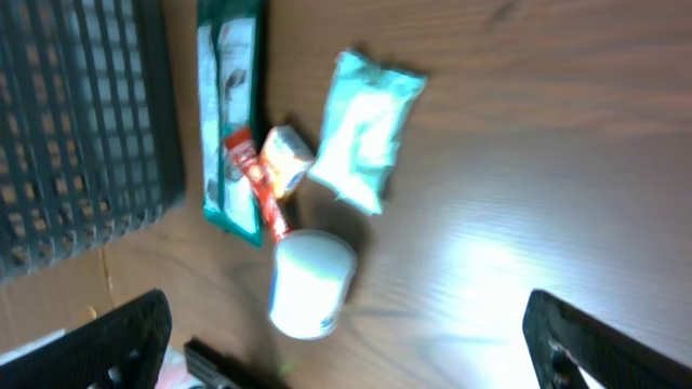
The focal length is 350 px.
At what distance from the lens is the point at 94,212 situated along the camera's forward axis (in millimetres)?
433

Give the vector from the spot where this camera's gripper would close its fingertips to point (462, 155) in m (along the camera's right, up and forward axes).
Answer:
(0.099, 0.066, 0.194)

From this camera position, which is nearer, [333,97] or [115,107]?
[333,97]

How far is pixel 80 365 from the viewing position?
68mm

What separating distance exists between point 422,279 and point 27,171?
429 mm

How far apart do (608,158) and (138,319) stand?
27.6 centimetres

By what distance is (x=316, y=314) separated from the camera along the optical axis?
0.346m

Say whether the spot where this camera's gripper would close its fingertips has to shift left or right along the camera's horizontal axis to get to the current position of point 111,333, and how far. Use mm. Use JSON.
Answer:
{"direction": "left", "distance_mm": 51}

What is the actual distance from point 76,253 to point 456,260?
0.454m

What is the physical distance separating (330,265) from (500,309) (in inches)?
6.13

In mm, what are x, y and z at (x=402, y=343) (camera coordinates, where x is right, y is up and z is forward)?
(63, -157, 366)

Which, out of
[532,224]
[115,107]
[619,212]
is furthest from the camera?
[115,107]

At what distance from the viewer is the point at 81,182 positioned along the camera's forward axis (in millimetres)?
417

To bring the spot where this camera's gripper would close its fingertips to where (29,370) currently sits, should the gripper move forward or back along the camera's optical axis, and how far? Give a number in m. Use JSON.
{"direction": "back", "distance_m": 0.035}

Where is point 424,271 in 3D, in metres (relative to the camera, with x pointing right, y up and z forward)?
(0.077, -0.075, 0.333)

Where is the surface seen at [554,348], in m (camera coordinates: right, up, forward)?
(0.048, -0.035, 0.078)

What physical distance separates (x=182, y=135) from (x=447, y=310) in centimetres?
44.0

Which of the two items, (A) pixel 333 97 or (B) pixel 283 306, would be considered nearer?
(A) pixel 333 97

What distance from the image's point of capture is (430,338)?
34.4cm

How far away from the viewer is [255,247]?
18.84 inches

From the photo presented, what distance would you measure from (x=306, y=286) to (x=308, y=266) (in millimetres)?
19

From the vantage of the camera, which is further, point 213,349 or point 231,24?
point 213,349

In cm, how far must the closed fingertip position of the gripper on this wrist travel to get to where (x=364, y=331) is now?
32.3

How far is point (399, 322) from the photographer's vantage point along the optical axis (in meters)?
0.362

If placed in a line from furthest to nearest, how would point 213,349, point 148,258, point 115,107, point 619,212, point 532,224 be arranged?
point 148,258 → point 213,349 → point 115,107 → point 532,224 → point 619,212

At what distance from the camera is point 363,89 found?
295mm

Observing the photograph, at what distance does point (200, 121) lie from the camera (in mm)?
490
